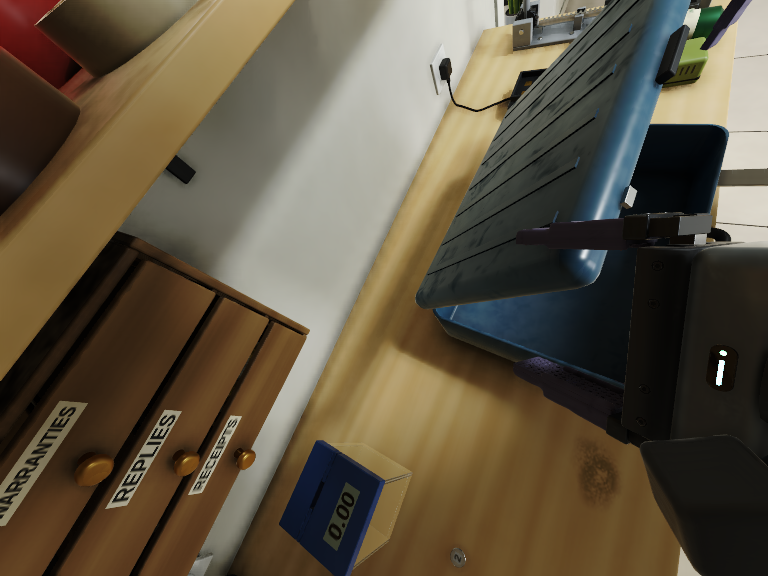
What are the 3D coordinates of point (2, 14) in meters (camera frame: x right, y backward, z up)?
(-0.211, -0.165, 0.152)

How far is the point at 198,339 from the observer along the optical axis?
0.782 ft

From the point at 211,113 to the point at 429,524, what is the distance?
673 mm

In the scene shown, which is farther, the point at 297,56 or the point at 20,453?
the point at 297,56

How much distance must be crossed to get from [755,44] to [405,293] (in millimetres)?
2300

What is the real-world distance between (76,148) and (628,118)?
1.157 ft

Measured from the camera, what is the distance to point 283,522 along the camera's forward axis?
412mm

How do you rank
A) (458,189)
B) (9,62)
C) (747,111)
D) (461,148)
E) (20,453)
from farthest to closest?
(747,111)
(461,148)
(458,189)
(20,453)
(9,62)

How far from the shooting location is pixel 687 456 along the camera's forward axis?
0.083 m

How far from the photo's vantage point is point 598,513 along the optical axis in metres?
0.415

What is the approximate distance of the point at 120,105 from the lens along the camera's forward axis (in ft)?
0.365

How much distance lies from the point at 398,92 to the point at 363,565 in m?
0.930

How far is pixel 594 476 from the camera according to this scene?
1.417 ft

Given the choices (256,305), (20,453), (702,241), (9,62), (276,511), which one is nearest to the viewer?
(9,62)

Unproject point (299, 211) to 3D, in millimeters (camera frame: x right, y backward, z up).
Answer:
(-148, -520, 134)

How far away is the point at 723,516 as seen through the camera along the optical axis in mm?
69

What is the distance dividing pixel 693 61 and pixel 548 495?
87.0 centimetres

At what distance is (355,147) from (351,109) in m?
0.066

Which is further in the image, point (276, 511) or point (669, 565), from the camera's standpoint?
point (276, 511)

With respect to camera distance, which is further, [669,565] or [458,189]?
[458,189]

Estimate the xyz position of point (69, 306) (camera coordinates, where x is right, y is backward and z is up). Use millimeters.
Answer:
(-198, -188, -12)

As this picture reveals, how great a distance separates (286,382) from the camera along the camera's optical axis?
23.18 inches

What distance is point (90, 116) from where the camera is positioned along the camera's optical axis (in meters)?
0.122
